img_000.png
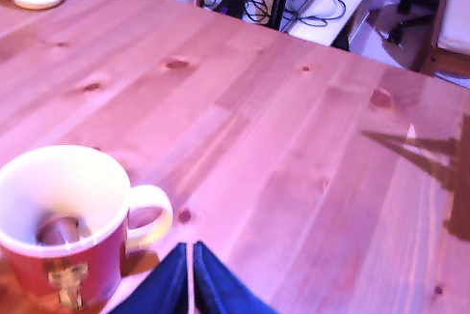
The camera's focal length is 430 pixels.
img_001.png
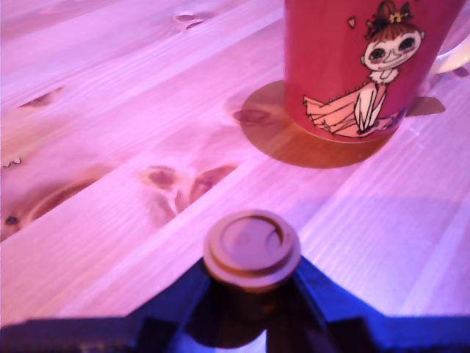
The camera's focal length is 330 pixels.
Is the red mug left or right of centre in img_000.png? Left.
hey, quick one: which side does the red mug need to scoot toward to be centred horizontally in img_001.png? Left.
